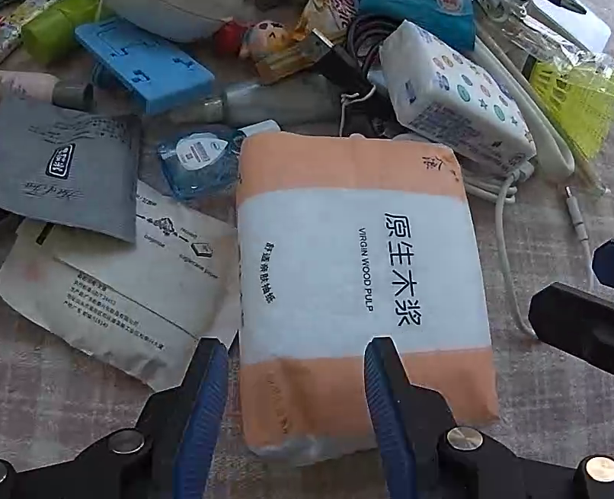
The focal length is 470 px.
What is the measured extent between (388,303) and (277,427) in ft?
0.165

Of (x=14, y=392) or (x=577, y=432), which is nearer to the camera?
(x=14, y=392)

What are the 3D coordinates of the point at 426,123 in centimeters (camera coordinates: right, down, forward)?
(4.9, -5.1, 18.1)

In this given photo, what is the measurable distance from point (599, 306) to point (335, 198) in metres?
0.089

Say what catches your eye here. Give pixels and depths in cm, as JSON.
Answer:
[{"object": "orange tissue pack", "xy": [355, 289], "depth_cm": 14.1}]

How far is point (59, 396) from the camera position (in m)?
0.154

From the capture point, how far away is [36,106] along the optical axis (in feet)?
0.580

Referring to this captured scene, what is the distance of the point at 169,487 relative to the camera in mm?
71

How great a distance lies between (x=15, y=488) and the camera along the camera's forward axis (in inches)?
2.49

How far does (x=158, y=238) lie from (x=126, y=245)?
0.042 ft

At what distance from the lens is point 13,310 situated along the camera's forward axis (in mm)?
162

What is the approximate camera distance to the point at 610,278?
156mm

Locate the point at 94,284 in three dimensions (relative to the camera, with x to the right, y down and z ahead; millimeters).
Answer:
(-77, 13, 157)

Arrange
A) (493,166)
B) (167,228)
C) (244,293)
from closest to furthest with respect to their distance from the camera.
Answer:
(244,293), (167,228), (493,166)

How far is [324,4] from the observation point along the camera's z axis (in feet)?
0.704

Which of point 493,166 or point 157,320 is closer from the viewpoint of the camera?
point 157,320

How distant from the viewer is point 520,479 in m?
0.066

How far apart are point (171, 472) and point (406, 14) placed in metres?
0.228
